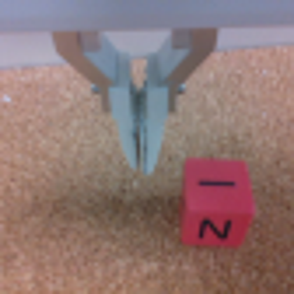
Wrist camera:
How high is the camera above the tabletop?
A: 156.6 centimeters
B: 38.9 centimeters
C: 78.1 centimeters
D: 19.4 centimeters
D
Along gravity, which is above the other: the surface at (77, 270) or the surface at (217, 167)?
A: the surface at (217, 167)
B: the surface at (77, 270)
A
